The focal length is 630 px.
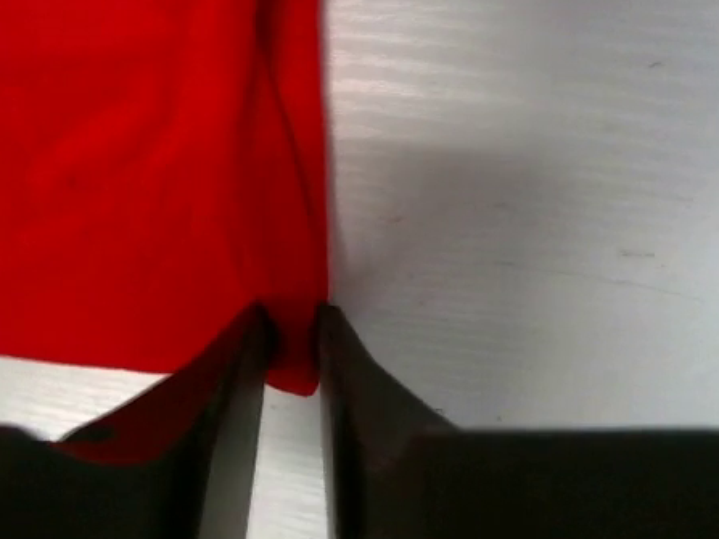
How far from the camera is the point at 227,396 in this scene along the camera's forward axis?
9.2 centimetres

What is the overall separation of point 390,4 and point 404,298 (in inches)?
2.45

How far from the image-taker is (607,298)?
13.1 cm

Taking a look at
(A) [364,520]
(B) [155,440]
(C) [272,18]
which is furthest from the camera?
(C) [272,18]

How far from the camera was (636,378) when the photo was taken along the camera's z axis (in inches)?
5.52

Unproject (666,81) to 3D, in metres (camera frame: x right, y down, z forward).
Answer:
(0.052, -0.032, 0.108)

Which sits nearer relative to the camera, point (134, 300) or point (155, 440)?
point (155, 440)

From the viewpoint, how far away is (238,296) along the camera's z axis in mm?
144

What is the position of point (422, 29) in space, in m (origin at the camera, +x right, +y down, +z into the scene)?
(0.011, -0.043, 0.111)

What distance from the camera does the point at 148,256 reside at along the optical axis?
0.14m

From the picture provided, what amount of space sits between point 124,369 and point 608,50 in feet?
0.46

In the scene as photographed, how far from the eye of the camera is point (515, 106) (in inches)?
4.54

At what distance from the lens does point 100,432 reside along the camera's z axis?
0.07 meters

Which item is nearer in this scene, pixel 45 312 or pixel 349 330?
pixel 349 330

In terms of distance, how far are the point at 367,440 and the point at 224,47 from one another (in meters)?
0.08

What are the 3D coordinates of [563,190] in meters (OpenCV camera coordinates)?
(0.039, -0.015, 0.122)

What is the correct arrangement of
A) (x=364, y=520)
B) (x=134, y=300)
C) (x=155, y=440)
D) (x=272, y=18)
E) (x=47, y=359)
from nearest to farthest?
(x=364, y=520), (x=155, y=440), (x=272, y=18), (x=134, y=300), (x=47, y=359)

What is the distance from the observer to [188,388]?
93mm

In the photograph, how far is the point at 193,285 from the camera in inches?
5.73

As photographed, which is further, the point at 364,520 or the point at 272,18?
the point at 272,18

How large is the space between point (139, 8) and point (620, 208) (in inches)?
3.85

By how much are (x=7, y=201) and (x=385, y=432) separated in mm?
117

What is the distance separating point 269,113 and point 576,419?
0.10 metres
